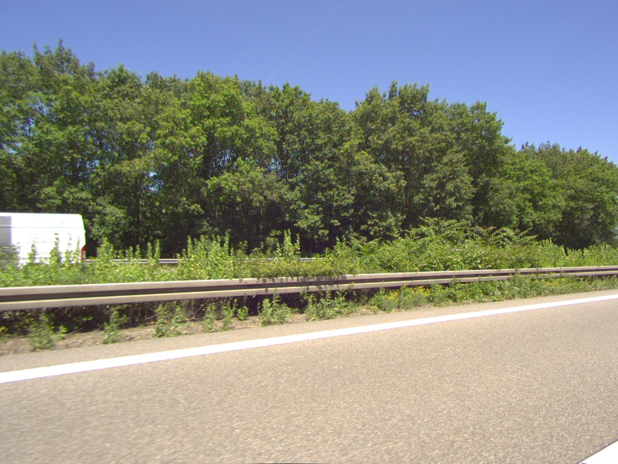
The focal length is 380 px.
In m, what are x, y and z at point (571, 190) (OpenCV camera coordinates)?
(39.13, -6.03, 59.14)

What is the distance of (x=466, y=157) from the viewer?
50.6 metres

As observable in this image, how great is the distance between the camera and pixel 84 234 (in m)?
12.4

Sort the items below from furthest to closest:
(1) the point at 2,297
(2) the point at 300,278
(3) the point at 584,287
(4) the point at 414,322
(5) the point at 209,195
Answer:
(5) the point at 209,195
(3) the point at 584,287
(2) the point at 300,278
(4) the point at 414,322
(1) the point at 2,297

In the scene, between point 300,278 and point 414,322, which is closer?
point 414,322

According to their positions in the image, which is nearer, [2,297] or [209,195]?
[2,297]

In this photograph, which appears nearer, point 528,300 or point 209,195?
point 528,300

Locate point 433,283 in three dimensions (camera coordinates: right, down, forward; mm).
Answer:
(3058, 1221, 9561)

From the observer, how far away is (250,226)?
126 feet

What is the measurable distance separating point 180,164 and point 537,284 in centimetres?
2958

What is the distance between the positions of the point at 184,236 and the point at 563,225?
7772cm

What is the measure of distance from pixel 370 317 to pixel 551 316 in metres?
3.71

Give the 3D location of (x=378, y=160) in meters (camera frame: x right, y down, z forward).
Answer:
(8.14, -8.10, 45.61)

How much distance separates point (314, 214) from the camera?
38437 mm

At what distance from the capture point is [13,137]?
29.2 m

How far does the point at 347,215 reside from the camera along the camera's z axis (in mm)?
41797

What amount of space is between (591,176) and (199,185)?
198ft

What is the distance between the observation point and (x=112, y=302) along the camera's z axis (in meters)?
6.07

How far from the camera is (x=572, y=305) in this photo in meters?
9.05

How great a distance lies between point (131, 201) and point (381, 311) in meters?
31.6

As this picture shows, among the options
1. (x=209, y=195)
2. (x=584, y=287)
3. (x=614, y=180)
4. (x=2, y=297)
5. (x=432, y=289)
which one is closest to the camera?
(x=2, y=297)

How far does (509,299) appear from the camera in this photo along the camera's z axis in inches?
374

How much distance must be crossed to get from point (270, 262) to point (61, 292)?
367 cm
